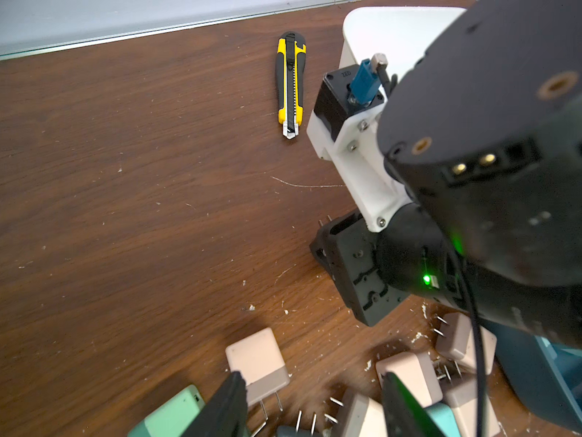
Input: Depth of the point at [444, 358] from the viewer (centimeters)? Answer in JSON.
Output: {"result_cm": 23.0}
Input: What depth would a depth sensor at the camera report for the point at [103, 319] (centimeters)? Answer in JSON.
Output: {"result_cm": 21.8}
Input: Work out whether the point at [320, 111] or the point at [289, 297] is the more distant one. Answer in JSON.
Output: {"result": "point at [289, 297]"}
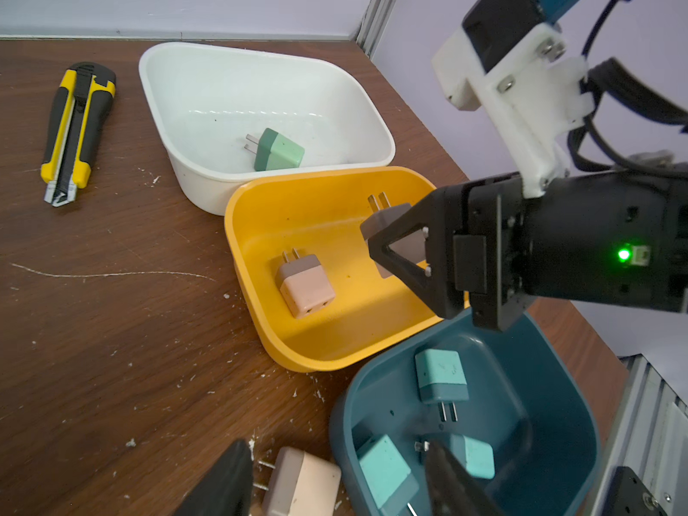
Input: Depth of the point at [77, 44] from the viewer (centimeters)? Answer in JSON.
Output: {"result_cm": 33.4}
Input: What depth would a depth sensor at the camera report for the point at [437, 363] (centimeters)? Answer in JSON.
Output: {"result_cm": 28.1}
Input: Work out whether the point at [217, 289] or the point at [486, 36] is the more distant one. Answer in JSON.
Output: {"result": "point at [217, 289]"}
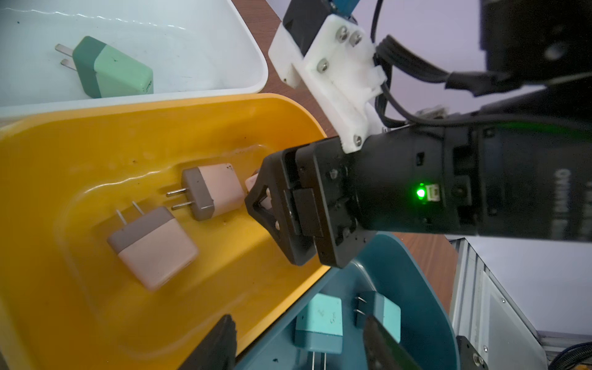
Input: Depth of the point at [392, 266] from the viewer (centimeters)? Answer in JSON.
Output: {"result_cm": 24.5}
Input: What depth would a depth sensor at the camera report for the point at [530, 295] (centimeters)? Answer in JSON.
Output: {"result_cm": 43.4}
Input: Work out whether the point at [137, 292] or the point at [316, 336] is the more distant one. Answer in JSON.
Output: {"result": "point at [316, 336]"}
